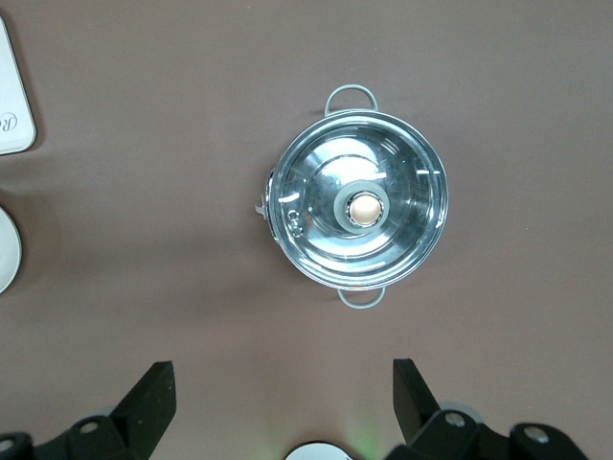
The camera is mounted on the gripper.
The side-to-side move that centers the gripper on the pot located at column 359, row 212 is 0.07 m right.
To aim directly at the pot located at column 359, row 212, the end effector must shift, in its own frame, up.
